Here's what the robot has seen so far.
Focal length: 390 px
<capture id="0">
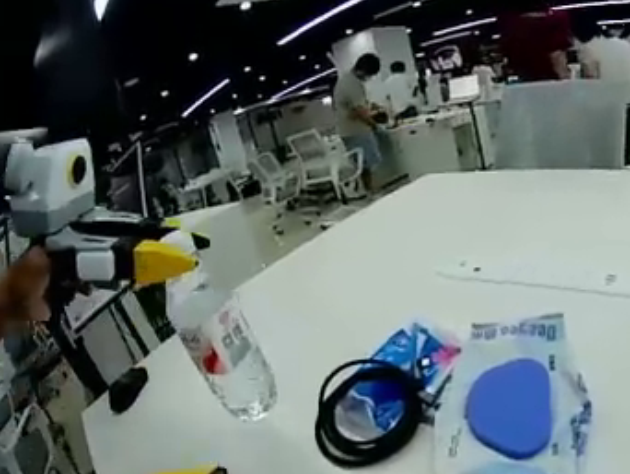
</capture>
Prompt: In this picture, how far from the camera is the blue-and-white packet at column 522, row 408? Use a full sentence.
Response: The camera is separated from the blue-and-white packet at column 522, row 408 by 28.2 centimeters.

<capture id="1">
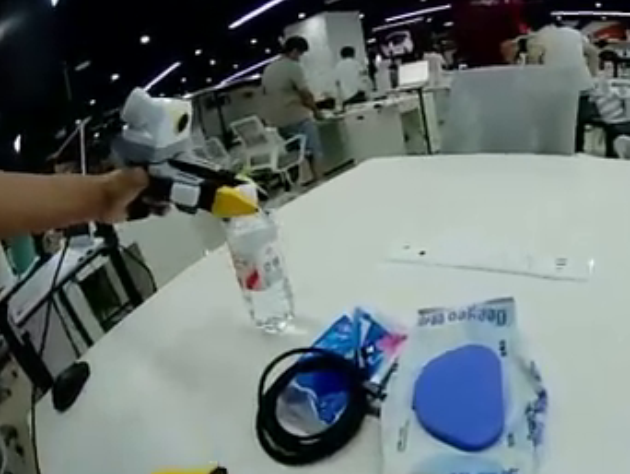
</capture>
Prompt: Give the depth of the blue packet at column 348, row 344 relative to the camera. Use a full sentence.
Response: The blue packet at column 348, row 344 appears at a camera distance of 41.4 centimeters.

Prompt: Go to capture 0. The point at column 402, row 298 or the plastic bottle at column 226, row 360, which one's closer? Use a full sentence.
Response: For the plastic bottle at column 226, row 360 versus the point at column 402, row 298, closer to the camera is the plastic bottle at column 226, row 360.

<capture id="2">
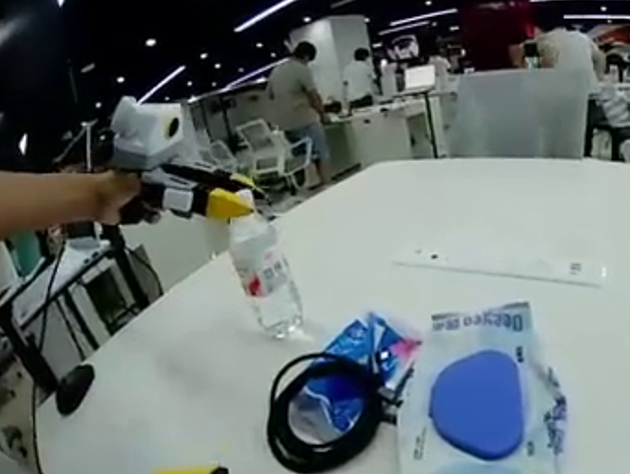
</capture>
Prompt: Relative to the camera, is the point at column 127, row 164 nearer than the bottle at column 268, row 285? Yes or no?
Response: yes

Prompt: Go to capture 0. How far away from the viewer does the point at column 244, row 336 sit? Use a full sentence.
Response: The distance between the camera and the point at column 244, row 336 comes out to 33.1 centimeters.

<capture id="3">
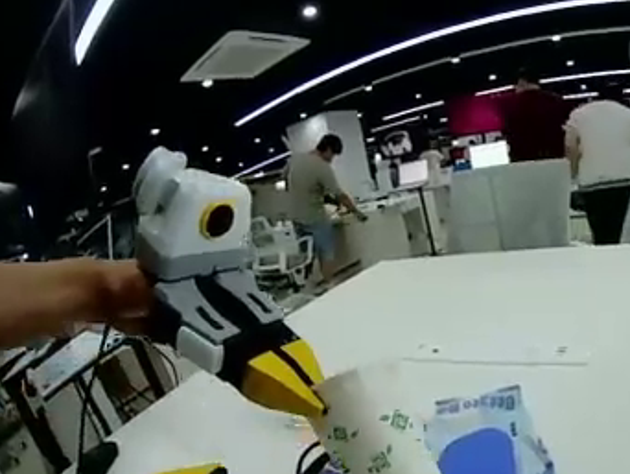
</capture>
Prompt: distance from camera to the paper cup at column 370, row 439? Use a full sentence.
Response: In this image, the depth of the paper cup at column 370, row 439 is roughly 19.7 centimeters.

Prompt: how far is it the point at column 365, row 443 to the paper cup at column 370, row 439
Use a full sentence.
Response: The distance of the point at column 365, row 443 from the paper cup at column 370, row 439 is about 0.4 centimeters.

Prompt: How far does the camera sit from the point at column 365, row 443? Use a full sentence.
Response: The point at column 365, row 443 lies at roughly 19.8 centimeters from the camera.

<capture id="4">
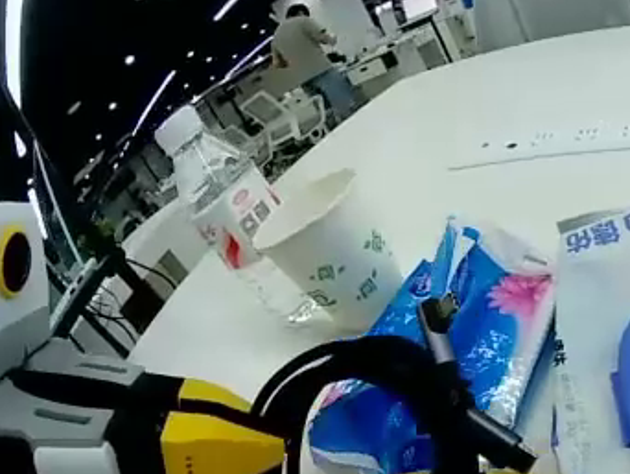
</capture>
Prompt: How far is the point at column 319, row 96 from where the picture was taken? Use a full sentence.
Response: The depth of the point at column 319, row 96 is 354.3 centimeters.

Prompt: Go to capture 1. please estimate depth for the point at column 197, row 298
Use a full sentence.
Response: In camera coordinates, the point at column 197, row 298 has a depth of 68.8 centimeters.

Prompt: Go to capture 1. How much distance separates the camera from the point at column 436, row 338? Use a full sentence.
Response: From where the picture was taken, the point at column 436, row 338 is about 36.8 centimeters away.

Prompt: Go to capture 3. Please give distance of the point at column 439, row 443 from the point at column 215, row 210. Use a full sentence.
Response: The point at column 439, row 443 and the point at column 215, row 210 sit about 32.2 centimeters from each other.

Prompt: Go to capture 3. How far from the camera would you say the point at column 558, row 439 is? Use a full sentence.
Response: The camera is separated from the point at column 558, row 439 by 30.2 centimeters.

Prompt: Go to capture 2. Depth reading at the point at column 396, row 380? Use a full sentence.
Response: Looking through the camera, the point at column 396, row 380 is about 33.8 centimeters away.

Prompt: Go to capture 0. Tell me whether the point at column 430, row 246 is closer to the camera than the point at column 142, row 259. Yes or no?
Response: no

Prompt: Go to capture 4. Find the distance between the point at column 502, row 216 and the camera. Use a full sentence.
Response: The distance between the lens and the point at column 502, row 216 is 27.2 centimeters.

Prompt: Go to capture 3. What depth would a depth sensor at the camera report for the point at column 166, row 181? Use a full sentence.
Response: Looking through the camera, the point at column 166, row 181 is about 24.2 centimeters away.

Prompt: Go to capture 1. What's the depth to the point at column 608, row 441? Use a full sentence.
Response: In camera coordinates, the point at column 608, row 441 has a depth of 20.3 centimeters.

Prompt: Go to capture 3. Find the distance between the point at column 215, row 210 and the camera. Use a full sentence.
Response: The point at column 215, row 210 sits 24.5 centimeters from the camera.

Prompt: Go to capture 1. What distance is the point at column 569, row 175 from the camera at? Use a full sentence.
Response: In camera coordinates, the point at column 569, row 175 has a depth of 74.2 centimeters.

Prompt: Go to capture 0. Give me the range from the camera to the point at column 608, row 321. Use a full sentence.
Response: The distance between the camera and the point at column 608, row 321 comes out to 34.2 centimeters.

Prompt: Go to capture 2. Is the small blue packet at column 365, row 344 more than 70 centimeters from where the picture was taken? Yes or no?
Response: no

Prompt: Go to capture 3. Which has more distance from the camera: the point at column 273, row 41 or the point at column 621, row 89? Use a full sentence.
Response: When the point at column 621, row 89 and the point at column 273, row 41 are compared by camera distance, the farther is the point at column 621, row 89.

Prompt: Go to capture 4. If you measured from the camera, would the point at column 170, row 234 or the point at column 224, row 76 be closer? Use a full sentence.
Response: Between the point at column 170, row 234 and the point at column 224, row 76, the lens is nearest to the point at column 170, row 234.

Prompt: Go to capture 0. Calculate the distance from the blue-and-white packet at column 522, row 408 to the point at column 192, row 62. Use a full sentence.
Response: A string stretched from the blue-and-white packet at column 522, row 408 to the point at column 192, row 62 would measure 658.0 centimeters.

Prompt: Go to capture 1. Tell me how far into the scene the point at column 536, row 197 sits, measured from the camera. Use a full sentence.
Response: The camera is separated from the point at column 536, row 197 by 66.0 centimeters.

